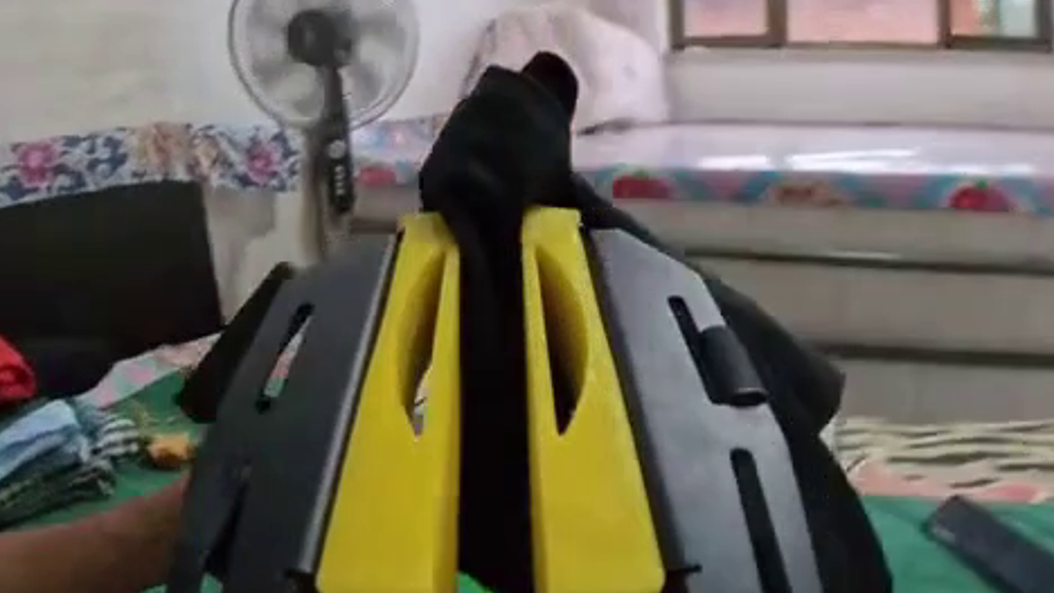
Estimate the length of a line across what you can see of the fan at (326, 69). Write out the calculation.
Actual span ≈ 43.8 cm
Edge pixels: (266, 110), (411, 12)
Span in the image = √((411 - 266)² + (110 - 12)²) = 175 px
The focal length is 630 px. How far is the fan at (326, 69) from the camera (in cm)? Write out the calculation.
Distance = focal length × actual span / span in the image = 630 × 43.8 / 175 = 157.7 cm
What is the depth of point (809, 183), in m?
1.35
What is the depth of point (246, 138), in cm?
173.2
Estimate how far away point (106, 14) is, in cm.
146.4
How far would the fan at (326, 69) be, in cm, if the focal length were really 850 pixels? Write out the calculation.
Distance = focal length × actual span / span in the image = 850 × 43.8 / 175 = 212.7 cm
